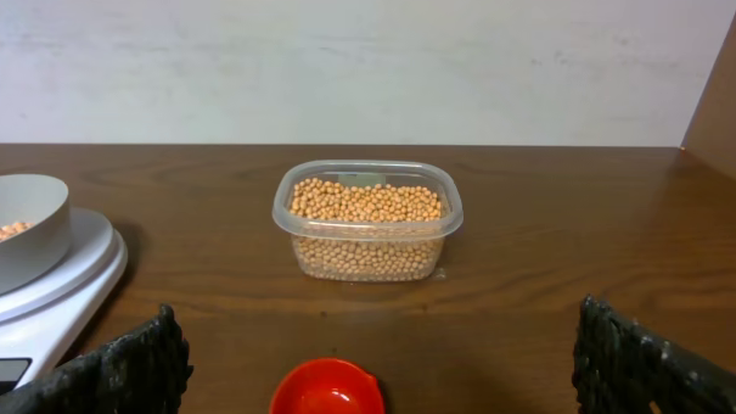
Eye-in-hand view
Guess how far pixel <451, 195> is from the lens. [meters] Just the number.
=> 0.342
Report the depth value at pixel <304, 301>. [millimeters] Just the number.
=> 332
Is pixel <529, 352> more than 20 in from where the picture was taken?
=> No
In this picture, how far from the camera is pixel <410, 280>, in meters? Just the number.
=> 0.356
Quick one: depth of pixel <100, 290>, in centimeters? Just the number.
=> 31.0
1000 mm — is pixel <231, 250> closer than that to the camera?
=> Yes
